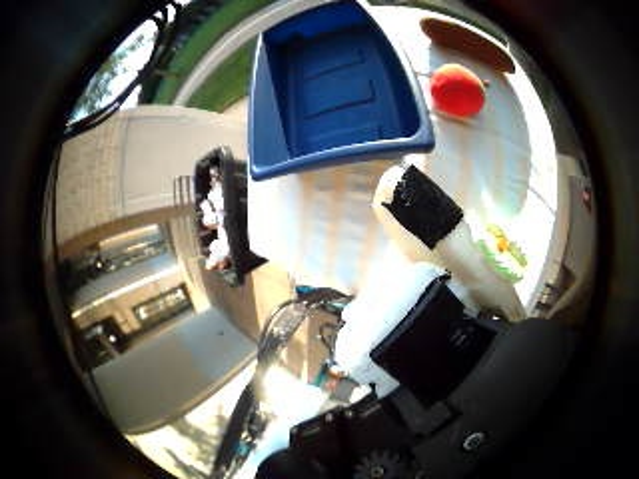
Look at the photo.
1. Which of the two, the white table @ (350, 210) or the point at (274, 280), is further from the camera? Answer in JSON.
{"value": "point at (274, 280)"}
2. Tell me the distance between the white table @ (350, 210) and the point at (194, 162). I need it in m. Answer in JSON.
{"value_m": 1.38}
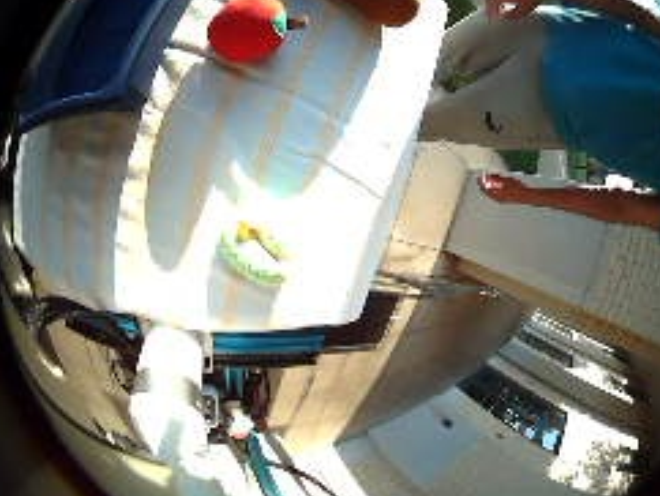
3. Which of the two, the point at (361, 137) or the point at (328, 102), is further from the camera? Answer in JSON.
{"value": "point at (361, 137)"}
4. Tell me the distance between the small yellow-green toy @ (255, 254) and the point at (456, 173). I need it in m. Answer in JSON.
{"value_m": 1.69}
